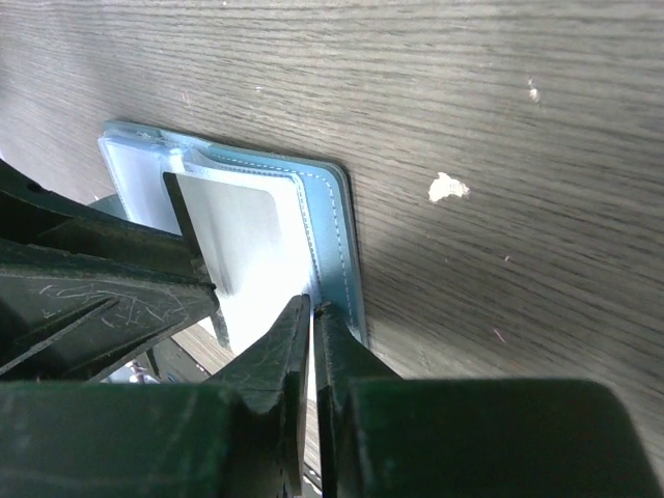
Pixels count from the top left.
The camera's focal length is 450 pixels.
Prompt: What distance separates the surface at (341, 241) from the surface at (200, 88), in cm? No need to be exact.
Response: approx. 7 centimeters

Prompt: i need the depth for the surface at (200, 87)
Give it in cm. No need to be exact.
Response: approx. 15 centimeters

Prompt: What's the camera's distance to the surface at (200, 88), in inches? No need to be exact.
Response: approx. 6 inches

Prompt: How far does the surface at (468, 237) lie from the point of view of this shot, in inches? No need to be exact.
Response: approx. 4 inches

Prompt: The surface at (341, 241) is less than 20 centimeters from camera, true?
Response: yes

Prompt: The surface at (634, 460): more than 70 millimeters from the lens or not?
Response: no

